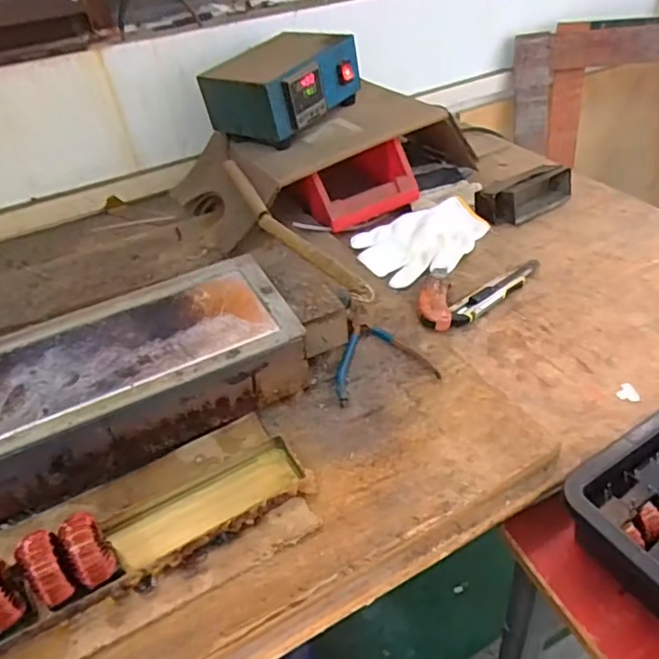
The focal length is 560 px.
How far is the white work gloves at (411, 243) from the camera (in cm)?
82.0
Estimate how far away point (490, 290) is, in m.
0.720
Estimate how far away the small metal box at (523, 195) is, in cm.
86.3
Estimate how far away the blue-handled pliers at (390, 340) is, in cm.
62.7
